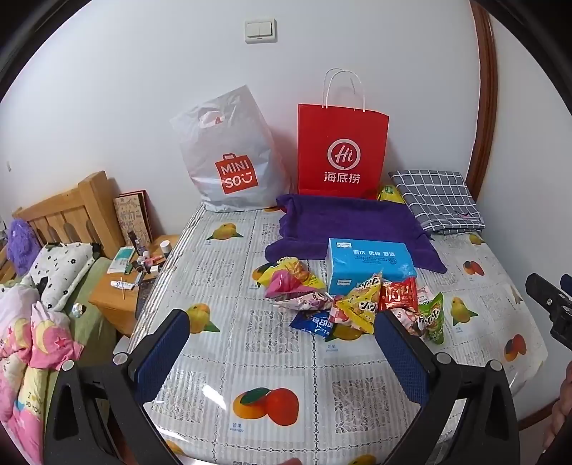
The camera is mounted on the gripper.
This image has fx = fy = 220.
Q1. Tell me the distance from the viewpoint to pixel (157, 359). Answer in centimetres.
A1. Approx. 7.1 cm.

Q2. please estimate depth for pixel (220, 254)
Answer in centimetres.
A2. Approx. 45.1 cm.

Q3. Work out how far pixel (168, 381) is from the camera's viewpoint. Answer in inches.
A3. Approx. 9.4 in.

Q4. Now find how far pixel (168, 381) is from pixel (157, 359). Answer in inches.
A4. Approx. 9.8 in.

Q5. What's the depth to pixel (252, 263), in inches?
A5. Approx. 17.0 in.

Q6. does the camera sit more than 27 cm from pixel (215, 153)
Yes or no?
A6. Yes.

